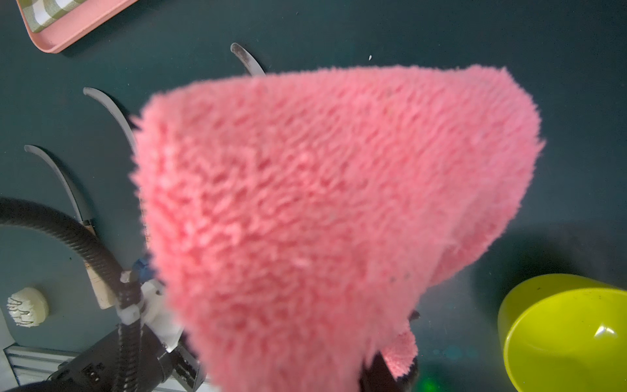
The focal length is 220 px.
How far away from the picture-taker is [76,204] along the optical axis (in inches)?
14.40

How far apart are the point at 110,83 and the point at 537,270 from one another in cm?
55.5

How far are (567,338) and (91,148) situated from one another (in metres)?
0.632

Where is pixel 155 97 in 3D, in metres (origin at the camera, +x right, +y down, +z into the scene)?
(-0.217, -0.117, 0.292)

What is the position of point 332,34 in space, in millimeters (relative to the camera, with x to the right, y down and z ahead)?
(13, -149, 224)

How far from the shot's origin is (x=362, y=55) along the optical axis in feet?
0.722

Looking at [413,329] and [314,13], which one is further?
[413,329]

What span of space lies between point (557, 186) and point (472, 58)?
13.1cm

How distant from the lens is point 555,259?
207 millimetres

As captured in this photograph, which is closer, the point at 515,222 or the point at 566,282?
the point at 566,282

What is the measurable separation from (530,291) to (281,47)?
319mm

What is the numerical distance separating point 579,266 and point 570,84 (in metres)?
0.153

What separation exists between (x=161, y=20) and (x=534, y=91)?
0.406 meters

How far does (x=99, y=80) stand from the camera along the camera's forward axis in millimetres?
312

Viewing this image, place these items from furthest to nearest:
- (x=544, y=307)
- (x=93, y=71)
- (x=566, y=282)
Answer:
(x=93, y=71), (x=544, y=307), (x=566, y=282)

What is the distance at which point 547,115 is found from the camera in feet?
0.628

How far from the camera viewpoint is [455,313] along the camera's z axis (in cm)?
23.8

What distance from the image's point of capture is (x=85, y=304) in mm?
418

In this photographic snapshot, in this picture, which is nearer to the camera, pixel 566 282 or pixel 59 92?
pixel 566 282

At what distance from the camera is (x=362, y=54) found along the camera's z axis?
0.722 feet

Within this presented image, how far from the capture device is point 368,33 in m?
0.215

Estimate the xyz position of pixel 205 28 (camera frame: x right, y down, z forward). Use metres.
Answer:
(-0.133, -0.178, 0.257)

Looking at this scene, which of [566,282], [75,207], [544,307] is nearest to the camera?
[566,282]
